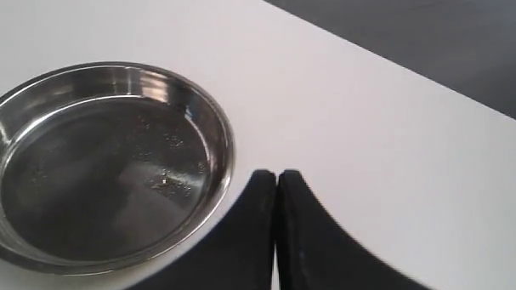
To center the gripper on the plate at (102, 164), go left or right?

Hmm, left.

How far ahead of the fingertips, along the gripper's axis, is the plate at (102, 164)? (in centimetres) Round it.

The plate at (102, 164) is 27 cm ahead.

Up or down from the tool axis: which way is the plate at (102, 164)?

The gripper should go down.

